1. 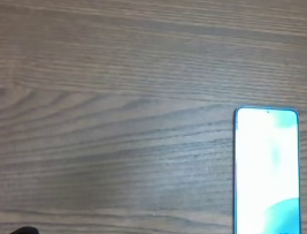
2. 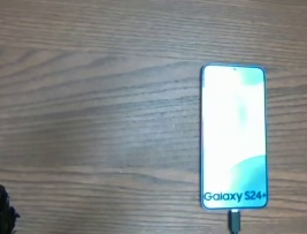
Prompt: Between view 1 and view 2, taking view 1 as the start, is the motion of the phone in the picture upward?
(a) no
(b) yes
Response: (b)

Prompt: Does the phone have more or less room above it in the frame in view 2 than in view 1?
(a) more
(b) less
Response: (b)

